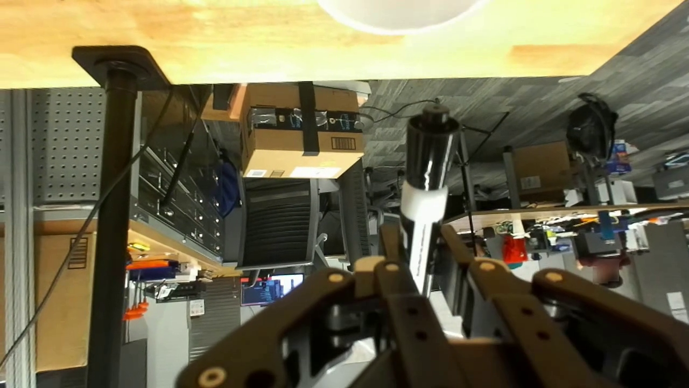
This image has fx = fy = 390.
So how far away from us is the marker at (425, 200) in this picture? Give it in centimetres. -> The depth is 14 cm.
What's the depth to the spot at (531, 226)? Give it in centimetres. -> Roughly 344 cm from the viewpoint.
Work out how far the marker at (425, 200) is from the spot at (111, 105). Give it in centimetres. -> ~41 cm
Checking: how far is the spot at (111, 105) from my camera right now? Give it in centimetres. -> The depth is 42 cm.
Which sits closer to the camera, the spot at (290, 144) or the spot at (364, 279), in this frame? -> Closer: the spot at (364, 279)
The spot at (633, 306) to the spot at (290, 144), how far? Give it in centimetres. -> Somewhere around 105 cm.
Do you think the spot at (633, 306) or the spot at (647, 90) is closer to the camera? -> The spot at (633, 306), by the look of it.
